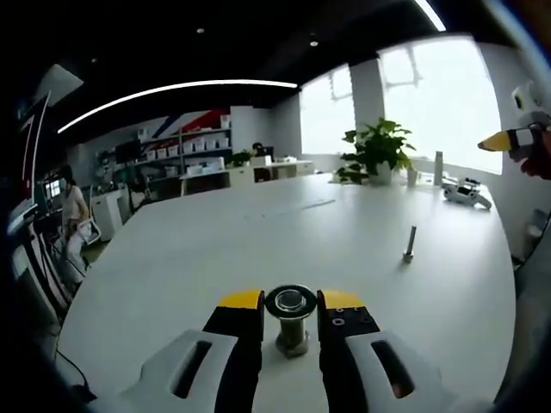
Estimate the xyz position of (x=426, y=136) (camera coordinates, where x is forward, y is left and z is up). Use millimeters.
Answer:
(1631, -1716, 911)

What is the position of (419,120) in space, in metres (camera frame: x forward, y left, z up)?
(1.643, -1.666, 1.137)

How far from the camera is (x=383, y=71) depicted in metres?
1.816

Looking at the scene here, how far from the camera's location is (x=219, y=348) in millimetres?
48

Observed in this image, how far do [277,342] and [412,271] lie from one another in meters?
0.204

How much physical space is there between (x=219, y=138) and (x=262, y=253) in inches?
207.50

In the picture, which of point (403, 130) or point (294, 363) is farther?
point (403, 130)

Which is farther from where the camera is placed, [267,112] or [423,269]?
[267,112]

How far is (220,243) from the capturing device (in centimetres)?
33.4

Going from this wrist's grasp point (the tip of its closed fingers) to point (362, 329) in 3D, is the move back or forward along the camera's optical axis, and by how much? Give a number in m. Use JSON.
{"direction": "back", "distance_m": 0.064}

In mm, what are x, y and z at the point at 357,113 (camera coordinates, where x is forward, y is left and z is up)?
(2524, -1144, 1585)

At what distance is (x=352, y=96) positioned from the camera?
8.217ft

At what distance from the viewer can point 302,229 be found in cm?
38.4

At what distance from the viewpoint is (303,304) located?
0.106m

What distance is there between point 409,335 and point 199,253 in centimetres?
33.6

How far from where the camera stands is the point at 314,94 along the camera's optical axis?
350.8 cm

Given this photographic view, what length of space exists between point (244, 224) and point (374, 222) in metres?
0.307

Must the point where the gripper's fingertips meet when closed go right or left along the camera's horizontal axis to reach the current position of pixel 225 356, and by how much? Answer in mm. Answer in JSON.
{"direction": "left", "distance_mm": 18}

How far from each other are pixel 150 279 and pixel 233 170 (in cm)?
267.6

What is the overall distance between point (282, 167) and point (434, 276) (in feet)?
11.794

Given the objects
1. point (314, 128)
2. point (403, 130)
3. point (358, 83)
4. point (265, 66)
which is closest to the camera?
point (403, 130)

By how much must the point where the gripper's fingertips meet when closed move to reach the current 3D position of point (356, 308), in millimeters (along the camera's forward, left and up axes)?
(-46, -38, 1)

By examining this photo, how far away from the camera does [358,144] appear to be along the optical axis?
34.88 inches

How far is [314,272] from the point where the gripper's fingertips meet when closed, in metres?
0.126

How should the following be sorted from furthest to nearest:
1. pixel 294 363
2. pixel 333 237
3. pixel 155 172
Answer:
pixel 155 172 > pixel 333 237 > pixel 294 363

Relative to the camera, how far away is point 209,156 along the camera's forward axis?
4679mm

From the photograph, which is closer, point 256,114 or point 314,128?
point 314,128
